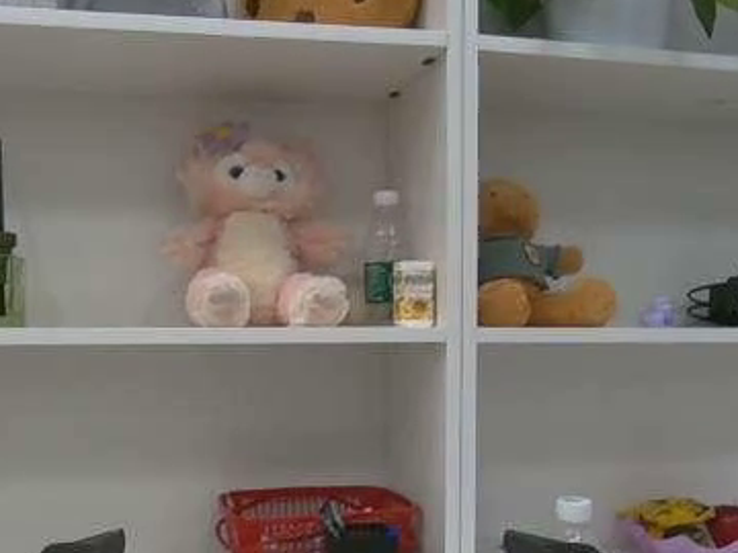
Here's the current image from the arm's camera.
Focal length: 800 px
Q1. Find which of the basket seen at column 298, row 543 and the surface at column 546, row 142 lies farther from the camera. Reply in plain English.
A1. Out of the basket seen at column 298, row 543 and the surface at column 546, row 142, the one further from the camera is the surface at column 546, row 142.

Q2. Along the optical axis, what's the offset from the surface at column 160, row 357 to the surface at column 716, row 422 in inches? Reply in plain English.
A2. From the viewpoint, the surface at column 716, row 422 is farther than the surface at column 160, row 357 by approximately 9.6 in.

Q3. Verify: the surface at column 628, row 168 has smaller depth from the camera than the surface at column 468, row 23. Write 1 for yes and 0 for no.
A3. 0

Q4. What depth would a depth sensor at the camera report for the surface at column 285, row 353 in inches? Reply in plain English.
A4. The distance from the camera to the surface at column 285, row 353 is 45.0 in.

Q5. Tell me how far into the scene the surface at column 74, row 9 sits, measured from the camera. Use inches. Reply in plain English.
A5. The depth of the surface at column 74, row 9 is 35.4 in.

